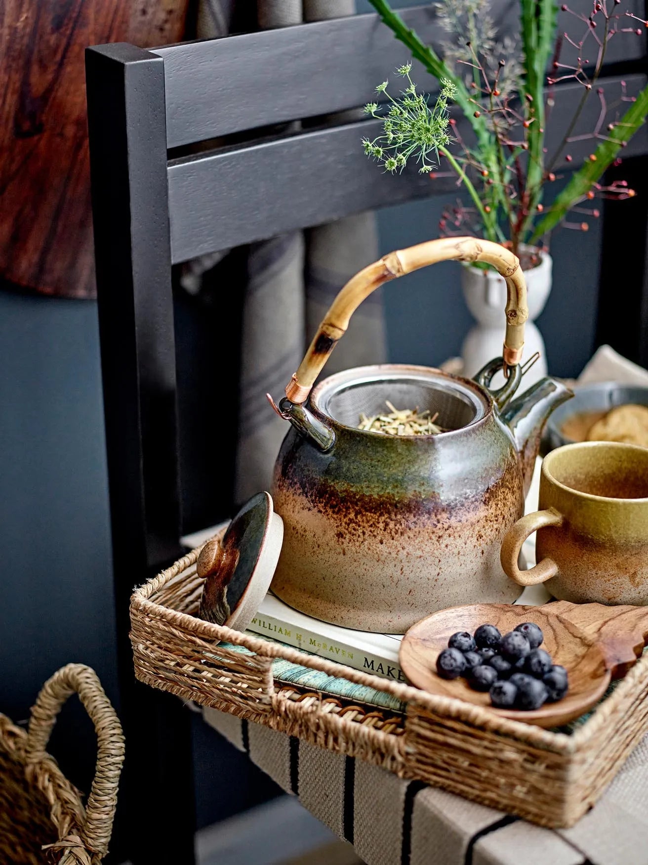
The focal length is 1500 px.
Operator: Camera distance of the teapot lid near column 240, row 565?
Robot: 77.6 centimeters
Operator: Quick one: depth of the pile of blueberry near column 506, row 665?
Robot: 73.5 centimeters
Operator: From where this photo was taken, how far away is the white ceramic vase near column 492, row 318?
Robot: 97.5 centimeters
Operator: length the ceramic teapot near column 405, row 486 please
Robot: 21.2 centimeters
